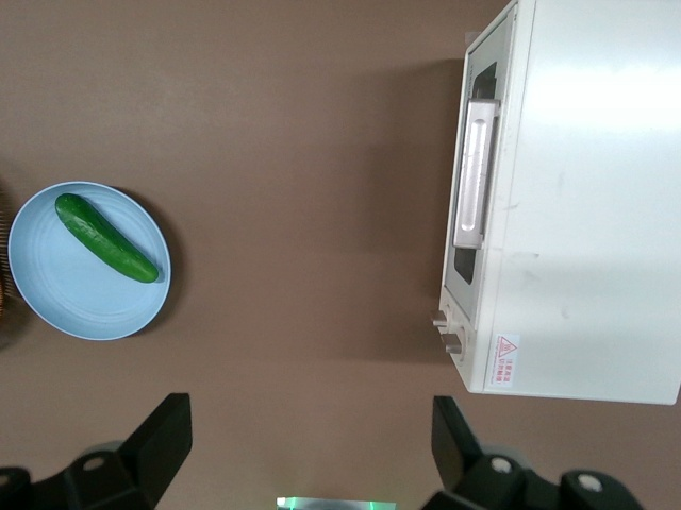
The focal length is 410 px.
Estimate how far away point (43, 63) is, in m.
0.530
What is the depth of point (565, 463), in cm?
64.9
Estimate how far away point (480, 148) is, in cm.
36.4
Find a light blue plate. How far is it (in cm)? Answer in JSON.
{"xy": [64, 287], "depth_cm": 58.8}
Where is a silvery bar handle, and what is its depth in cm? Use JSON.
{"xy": [474, 171], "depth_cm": 36.9}
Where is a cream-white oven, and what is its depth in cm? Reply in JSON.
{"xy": [579, 203], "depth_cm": 35.5}
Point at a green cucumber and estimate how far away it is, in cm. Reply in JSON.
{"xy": [108, 238], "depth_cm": 54.3}
